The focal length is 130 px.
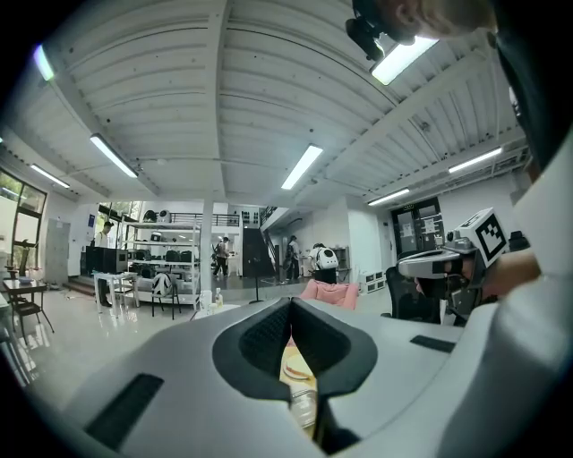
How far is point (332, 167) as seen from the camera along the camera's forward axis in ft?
7.90

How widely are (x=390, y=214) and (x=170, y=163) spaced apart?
6672 millimetres

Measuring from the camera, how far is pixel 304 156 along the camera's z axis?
1695 millimetres

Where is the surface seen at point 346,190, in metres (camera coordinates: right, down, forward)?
(1.647, -1.125, 3.609)

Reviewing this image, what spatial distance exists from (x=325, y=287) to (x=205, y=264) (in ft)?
9.22

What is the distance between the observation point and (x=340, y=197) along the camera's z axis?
388.0 centimetres

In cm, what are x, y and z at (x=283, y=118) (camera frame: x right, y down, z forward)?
(-6.4, -147.3, 148.1)

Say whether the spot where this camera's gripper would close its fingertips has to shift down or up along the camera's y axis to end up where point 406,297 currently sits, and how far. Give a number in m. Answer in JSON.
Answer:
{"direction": "down", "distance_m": 0.512}

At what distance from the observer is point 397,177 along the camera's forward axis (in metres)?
2.70

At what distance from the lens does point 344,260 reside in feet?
11.80

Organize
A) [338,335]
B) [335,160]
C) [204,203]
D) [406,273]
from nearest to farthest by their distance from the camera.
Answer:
[338,335] → [406,273] → [335,160] → [204,203]

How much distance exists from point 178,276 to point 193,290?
483 millimetres

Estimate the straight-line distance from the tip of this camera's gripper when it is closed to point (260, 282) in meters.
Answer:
4.40

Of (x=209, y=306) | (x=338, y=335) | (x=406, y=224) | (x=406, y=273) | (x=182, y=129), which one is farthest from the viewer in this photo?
(x=406, y=224)

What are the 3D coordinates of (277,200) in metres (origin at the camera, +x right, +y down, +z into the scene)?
(-0.304, -0.877, 3.949)

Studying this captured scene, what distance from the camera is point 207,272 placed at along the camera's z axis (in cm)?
289.2

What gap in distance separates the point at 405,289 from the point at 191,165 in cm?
368.8

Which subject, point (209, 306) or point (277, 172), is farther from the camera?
point (277, 172)

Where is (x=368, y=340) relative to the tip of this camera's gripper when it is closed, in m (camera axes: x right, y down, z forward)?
(0.037, 0.009, -0.053)

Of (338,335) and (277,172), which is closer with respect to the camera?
(338,335)

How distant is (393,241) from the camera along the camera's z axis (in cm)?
414.3

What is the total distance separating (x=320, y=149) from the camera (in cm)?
156.2

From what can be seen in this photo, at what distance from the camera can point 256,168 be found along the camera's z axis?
2586 millimetres

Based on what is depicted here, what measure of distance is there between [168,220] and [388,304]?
5.24 metres

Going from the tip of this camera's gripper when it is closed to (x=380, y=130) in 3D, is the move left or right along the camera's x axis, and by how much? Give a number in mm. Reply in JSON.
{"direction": "right", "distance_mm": 1290}

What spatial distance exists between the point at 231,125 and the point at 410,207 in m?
5.56

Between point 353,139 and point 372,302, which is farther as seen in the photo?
point 372,302
